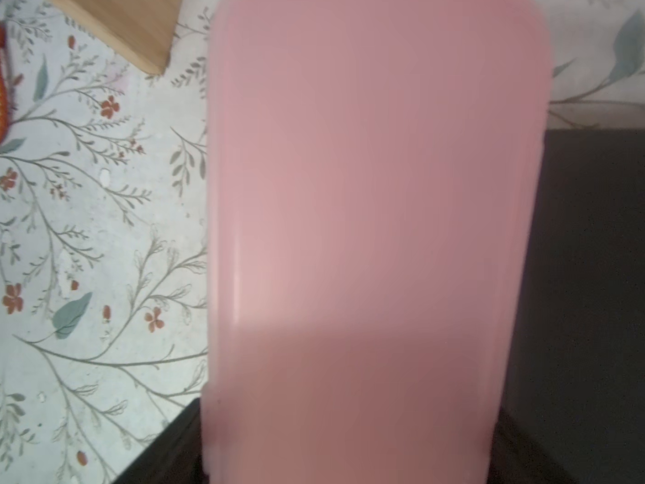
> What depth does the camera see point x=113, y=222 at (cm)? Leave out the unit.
19
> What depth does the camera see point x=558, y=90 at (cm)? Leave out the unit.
12
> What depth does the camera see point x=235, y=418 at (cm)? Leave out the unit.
7
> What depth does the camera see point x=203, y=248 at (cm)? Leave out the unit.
17
